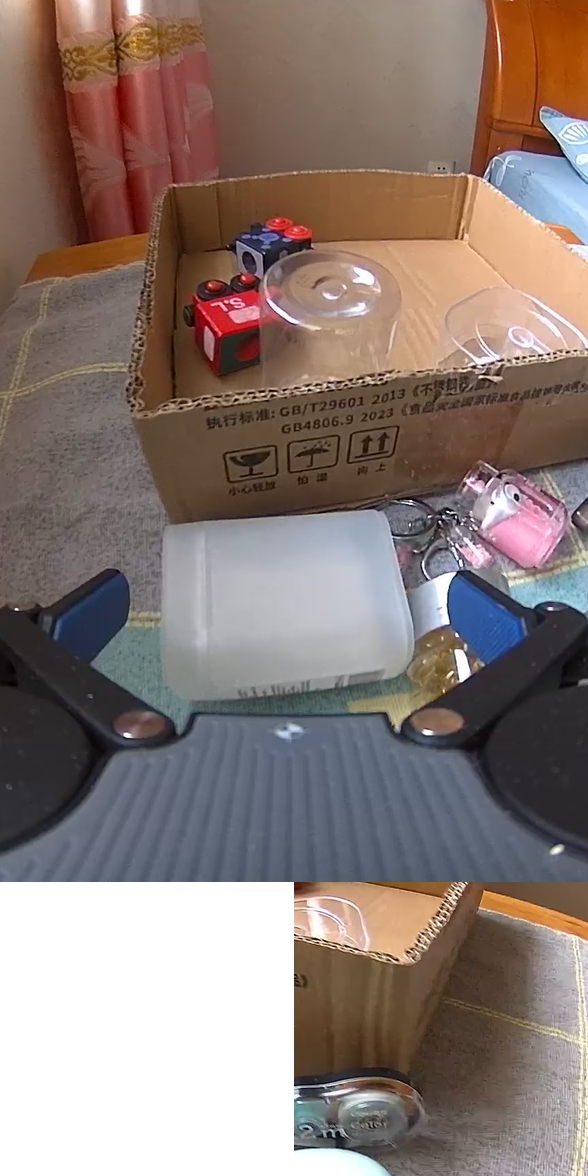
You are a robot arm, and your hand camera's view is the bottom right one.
closer to viewer the plaid blanket at (558, 1066) vs the correction tape dispenser at (324, 1111) = The correction tape dispenser
range to the spot at pixel (530, 918) = 15.3 in
the spot at pixel (571, 1171) z-depth = 6.9 in
depth at the spot at pixel (545, 919) = 15.6 in
the spot at pixel (479, 911) distance from lens = 14.7 in
depth reading for the spot at pixel (346, 1138) = 6.0 in
the spot at pixel (557, 1161) or the spot at pixel (400, 1040) farther away = The spot at pixel (557, 1161)
measured distance the spot at pixel (400, 1040) to the correction tape dispenser at (324, 1111) = 1.5 in
